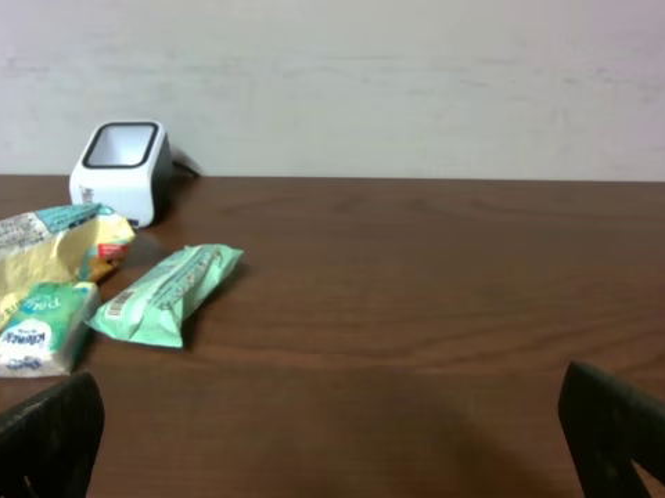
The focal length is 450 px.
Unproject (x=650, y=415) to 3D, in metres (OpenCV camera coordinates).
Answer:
(0.049, 0.026, 0.070)

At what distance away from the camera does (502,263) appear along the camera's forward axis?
0.432m

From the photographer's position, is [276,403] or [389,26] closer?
[276,403]

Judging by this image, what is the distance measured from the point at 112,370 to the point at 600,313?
1.251ft

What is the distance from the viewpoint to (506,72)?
53.3 cm

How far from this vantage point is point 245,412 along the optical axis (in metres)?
0.286

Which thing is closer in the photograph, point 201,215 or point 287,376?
point 287,376

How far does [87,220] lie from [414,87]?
0.390m

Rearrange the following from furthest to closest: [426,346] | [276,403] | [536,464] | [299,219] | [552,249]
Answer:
[299,219] → [552,249] → [426,346] → [276,403] → [536,464]

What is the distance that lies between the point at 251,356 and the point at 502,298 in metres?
0.216

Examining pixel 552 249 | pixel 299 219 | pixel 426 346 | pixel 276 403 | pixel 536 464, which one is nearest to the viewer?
pixel 536 464

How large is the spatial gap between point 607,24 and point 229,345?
531 mm

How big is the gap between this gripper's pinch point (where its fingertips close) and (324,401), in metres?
0.209

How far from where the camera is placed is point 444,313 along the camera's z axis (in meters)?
0.369

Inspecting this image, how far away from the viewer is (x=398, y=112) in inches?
22.07

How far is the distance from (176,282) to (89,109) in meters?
0.357

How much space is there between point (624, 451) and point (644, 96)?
24.02 inches

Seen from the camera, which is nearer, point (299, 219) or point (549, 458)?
point (549, 458)

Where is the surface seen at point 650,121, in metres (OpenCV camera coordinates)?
(0.393, -0.158, 0.558)

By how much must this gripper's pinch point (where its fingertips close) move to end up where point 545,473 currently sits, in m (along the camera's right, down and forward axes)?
(0.121, 0.091, 0.157)

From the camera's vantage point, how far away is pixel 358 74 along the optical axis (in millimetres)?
538

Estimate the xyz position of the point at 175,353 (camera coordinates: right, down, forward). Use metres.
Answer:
(-0.116, 0.077, 0.330)

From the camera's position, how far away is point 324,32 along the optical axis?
0.514 metres

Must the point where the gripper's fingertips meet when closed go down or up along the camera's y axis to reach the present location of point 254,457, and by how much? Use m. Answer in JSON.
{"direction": "down", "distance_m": 0.087}

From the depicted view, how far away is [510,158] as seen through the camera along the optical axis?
588 millimetres

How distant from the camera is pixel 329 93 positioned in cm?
55.0

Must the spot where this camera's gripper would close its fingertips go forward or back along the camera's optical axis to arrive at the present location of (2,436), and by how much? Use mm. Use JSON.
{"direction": "back", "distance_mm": 28}
